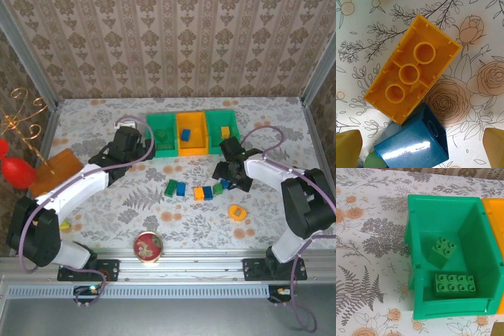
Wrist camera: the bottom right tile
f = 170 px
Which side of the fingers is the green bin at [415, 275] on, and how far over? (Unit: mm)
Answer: Right: 11 mm
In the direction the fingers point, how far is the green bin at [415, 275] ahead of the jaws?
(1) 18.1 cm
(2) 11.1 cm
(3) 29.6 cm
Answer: (2) 11.1 cm
